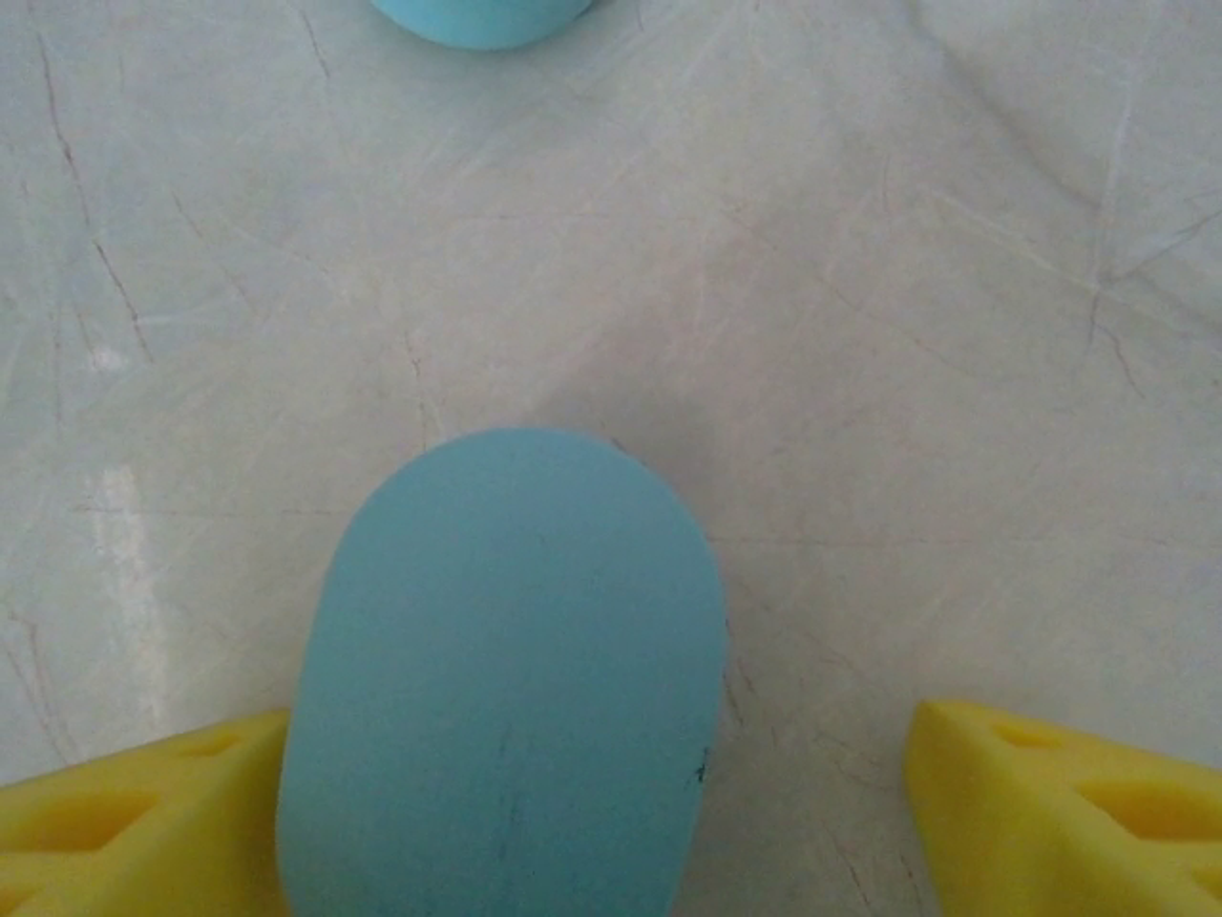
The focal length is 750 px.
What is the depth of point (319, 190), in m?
0.096
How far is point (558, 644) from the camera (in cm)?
6.9
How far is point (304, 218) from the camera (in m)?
0.096
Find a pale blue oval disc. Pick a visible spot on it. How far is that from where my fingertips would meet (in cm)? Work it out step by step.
Where the fingertips would meet: pixel (614, 744), depth ≈ 9.3 cm
Pale blue oval disc: pixel (503, 726), depth ≈ 6.8 cm
Forward = object depth - fingertip depth = 6.8 - 9.3 = -2.5 cm
Right of the fingertips ≈ -1.0 cm
Down from the fingertips ≈ -1.1 cm
Total distance = sqrt(forward^2 + right^2 + down^2) = sqrt((-2.5)^2 + (-1.0)^2 + (-1.1)^2) = 2.9 cm
